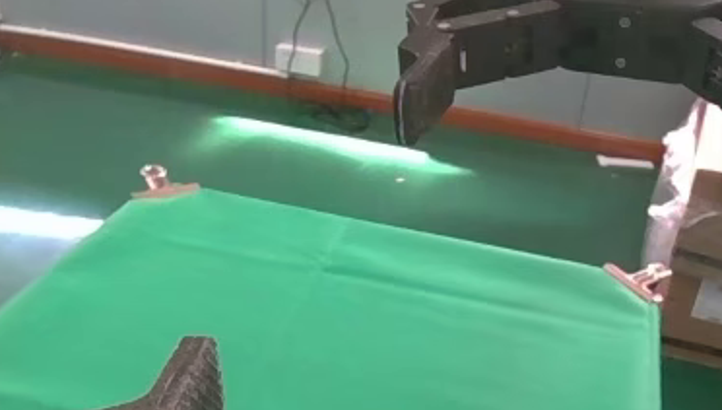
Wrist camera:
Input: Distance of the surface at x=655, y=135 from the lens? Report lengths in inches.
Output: It's 120.3in away.
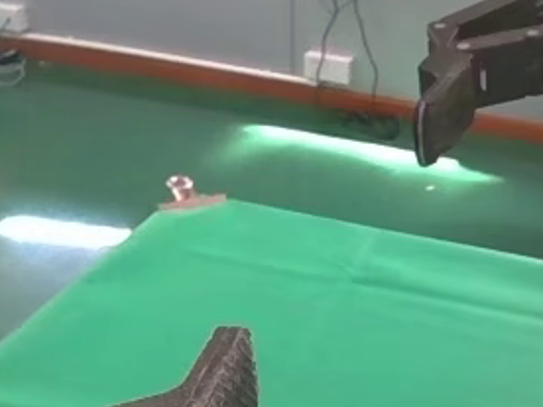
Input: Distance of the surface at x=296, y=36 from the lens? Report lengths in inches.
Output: It's 126.9in away.
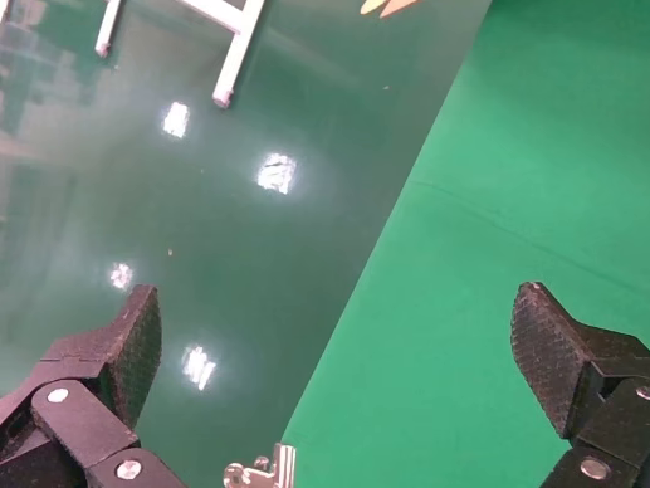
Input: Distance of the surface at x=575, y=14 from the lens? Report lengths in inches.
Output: It's 12.6in away.
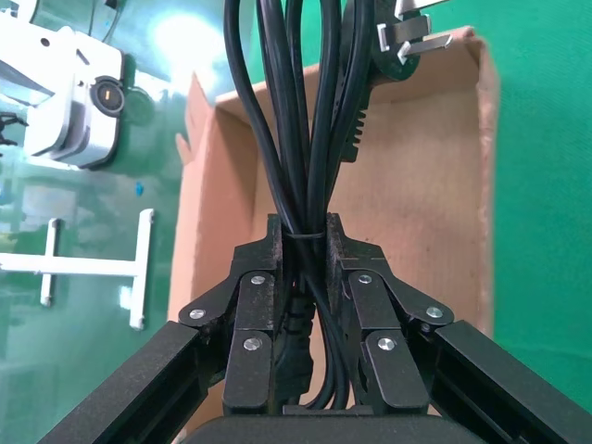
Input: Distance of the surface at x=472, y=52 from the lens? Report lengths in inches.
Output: It's 7.7in away.
